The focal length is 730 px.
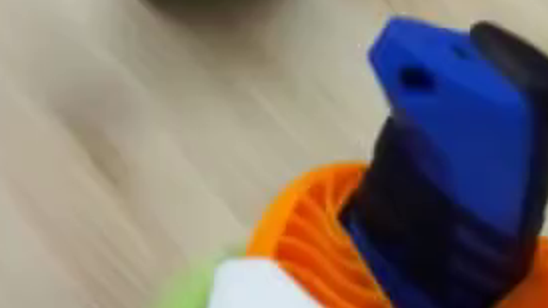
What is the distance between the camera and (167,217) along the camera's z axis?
43.9 cm

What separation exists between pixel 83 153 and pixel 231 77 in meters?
0.105

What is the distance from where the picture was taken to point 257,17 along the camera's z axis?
1.772 ft

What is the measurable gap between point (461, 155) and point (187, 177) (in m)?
0.307

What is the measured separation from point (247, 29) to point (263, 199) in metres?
0.146

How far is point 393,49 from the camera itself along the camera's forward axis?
16.8 centimetres

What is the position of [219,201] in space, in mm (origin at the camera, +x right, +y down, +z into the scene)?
(-31, 28, 444)

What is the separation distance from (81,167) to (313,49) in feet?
0.559

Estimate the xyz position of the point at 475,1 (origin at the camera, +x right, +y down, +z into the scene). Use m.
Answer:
(0.153, -0.118, 0.545)

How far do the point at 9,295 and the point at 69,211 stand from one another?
56 millimetres

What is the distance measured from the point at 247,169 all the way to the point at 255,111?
4.7cm

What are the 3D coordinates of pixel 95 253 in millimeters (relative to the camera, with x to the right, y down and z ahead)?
(-96, 55, 427)

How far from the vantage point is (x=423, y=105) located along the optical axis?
16.3 cm

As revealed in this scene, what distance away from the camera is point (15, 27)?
0.540 m

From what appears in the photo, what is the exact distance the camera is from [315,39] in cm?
52.5

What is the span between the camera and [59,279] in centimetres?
41.9

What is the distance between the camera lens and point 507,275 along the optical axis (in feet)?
0.529

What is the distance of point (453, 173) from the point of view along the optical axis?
0.164 m
